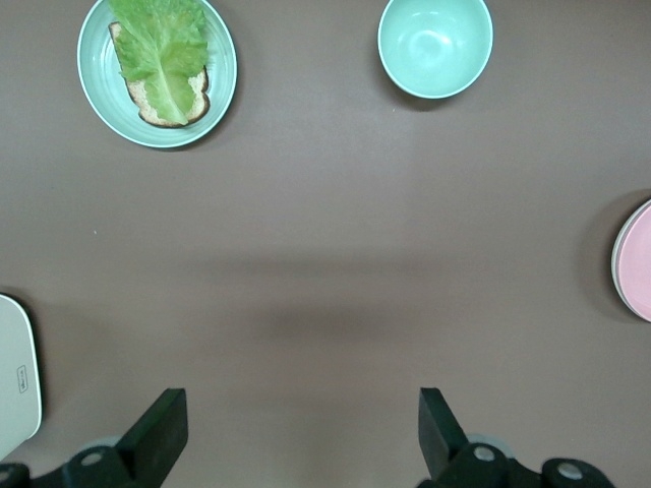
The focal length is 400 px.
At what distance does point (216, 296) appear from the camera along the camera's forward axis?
567mm

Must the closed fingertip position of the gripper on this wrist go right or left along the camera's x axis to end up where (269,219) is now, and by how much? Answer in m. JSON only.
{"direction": "left", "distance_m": 0.072}

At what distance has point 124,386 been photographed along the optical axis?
594mm

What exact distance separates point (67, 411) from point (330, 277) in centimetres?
45.8

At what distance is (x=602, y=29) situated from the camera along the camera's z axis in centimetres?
50.0

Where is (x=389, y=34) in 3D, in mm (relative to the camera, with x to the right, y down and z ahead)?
(74, -262, 478)

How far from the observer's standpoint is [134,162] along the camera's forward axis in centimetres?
53.4

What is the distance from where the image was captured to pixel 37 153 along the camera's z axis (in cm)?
53.3

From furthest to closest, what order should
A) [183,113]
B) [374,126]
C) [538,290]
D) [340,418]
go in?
1. [340,418]
2. [538,290]
3. [374,126]
4. [183,113]

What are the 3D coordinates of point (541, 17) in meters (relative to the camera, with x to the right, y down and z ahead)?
(0.272, -0.294, 0.498)

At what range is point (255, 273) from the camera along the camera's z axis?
0.560 m

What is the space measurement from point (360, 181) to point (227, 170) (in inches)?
7.15

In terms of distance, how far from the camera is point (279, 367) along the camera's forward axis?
23.04 inches

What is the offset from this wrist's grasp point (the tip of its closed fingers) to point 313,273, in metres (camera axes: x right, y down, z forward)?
(-0.011, -0.026, 0.394)

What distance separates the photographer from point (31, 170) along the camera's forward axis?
0.537 m

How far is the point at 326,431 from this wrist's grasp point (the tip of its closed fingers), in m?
0.492

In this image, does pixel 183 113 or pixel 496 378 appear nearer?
pixel 183 113

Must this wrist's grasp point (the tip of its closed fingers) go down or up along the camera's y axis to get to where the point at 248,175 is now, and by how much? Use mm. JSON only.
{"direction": "up", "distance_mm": 161}

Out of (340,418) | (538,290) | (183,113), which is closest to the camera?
(183,113)

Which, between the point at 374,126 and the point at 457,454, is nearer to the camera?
the point at 457,454

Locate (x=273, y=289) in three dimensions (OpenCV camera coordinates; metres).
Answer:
(-0.079, 0.058, 0.564)

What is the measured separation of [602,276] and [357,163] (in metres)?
0.385

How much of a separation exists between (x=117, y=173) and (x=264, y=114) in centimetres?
21.9

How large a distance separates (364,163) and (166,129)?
0.877ft

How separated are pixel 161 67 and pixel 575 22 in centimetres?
52.4

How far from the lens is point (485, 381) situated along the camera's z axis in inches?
23.10

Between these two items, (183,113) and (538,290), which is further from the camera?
(538,290)
